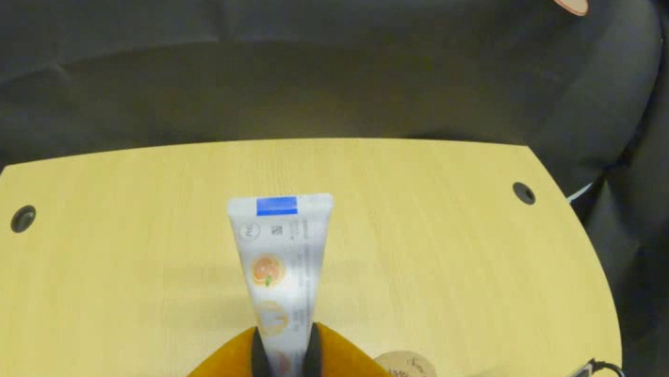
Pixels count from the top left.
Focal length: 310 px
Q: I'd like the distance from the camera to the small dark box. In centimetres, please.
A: I don't see any small dark box in this image.
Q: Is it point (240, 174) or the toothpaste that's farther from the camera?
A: It's point (240, 174).
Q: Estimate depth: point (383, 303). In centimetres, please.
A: 33.7 cm from the camera.
